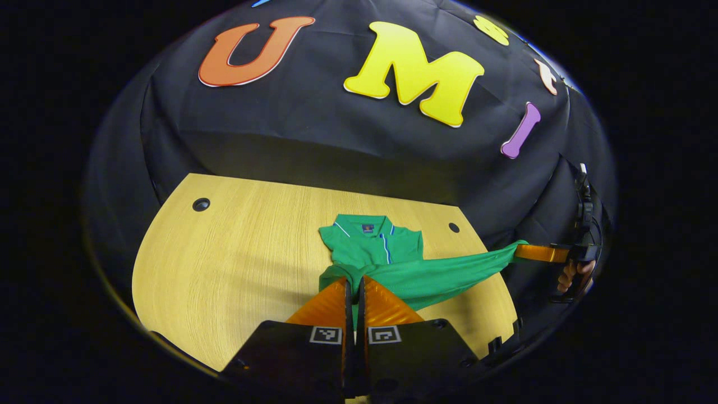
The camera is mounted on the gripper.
* **the surface at (424, 212) vs the surface at (282, 125) closest:** The surface at (282, 125).
* **the surface at (242, 313) depth value:** 209mm.
* **estimated depth of the surface at (450, 132):** 426mm.
* **further back: the surface at (414, 79) or the surface at (288, 157):** The surface at (288, 157).
* **the surface at (234, 120) depth estimate:** 320mm.
* **range the surface at (424, 212) to the surface at (450, 132):** 330mm.
* **spatial distance the surface at (234, 120) to the surface at (288, 157):** 192mm.
